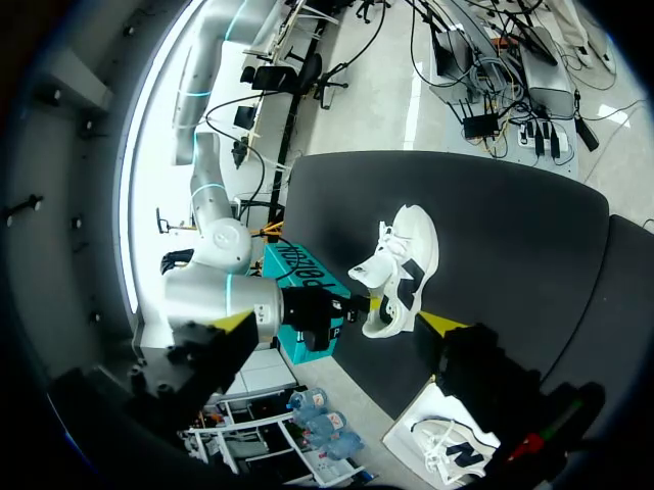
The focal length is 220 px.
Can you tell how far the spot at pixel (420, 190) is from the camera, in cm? approx. 44.9 cm
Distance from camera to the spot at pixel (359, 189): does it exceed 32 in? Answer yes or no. no
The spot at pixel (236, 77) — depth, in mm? approx. 2234 mm
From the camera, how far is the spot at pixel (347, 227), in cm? approx. 66.6 cm
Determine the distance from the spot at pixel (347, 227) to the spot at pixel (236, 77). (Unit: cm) approx. 315.7 cm
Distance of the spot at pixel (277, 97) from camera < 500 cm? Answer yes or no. yes
